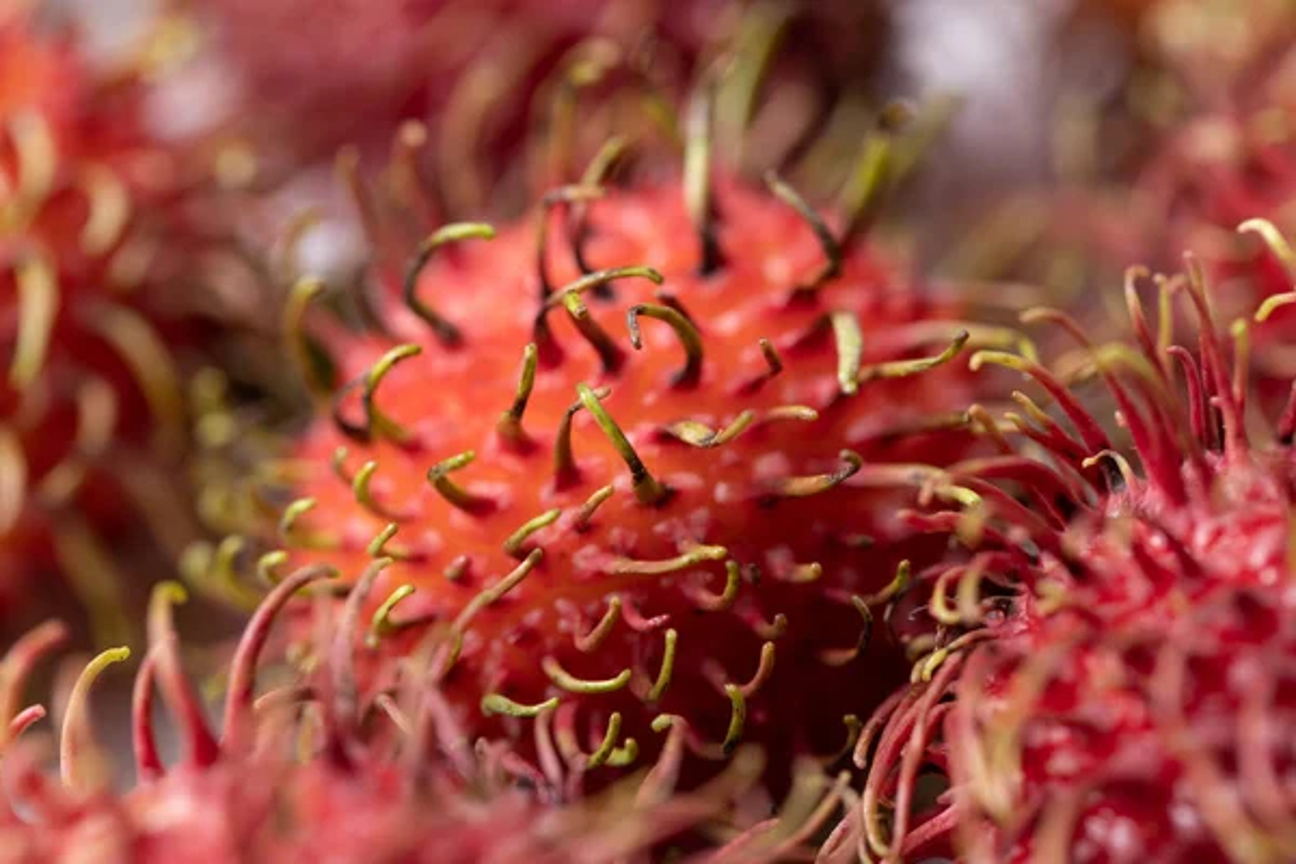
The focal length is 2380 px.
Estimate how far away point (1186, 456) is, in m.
0.142
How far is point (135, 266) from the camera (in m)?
0.196
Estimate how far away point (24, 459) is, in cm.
19.0
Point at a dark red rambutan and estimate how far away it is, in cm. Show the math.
Pixel: (629, 452)
Edges: (201, 556), (960, 413)
Apparent size = sqrt((960 - 201)**2 + (556 - 413)**2) = 772 px
Actual size ~ 5.0 cm
Distance from the camera = focal length * actual size / apparent size = 2380 * 5.0 / 772 = 15.4 cm
